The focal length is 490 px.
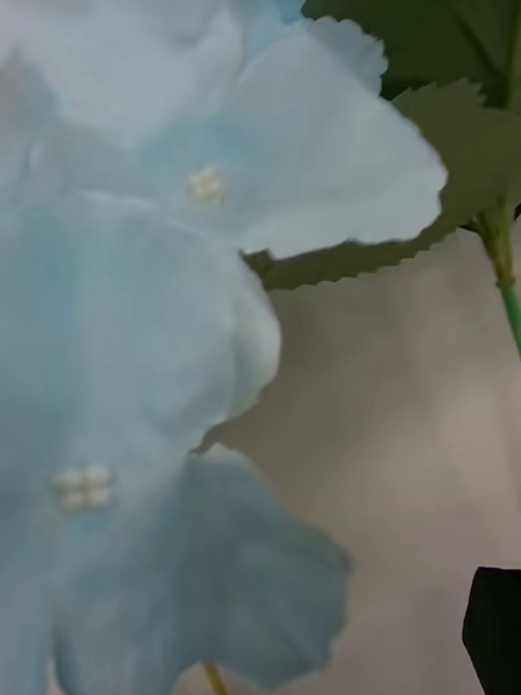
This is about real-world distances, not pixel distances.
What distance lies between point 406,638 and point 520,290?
0.421 ft

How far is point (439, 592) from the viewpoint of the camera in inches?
6.35

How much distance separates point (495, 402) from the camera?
0.175m

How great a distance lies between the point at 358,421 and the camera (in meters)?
0.165

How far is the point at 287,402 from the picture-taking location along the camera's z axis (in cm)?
16.2

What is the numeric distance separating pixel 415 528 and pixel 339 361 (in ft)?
0.200

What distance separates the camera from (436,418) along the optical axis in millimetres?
170

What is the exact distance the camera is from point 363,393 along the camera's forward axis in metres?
0.167

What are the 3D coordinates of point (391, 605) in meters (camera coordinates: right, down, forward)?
(0.042, 0.083, 0.158)

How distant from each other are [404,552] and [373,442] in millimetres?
37

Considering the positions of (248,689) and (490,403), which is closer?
(248,689)

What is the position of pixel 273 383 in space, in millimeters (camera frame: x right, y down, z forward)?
(4, 12, 162)

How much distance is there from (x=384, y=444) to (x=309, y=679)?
7.6 centimetres

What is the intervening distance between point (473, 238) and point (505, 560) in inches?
4.51

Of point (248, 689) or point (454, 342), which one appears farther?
point (454, 342)

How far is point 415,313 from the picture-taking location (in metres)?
0.175

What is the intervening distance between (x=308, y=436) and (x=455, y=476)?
0.054m

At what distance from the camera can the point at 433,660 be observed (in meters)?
0.158

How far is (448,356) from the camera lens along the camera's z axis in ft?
0.572

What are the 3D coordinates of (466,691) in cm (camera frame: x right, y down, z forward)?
(6.6, 11.1, 15.8)
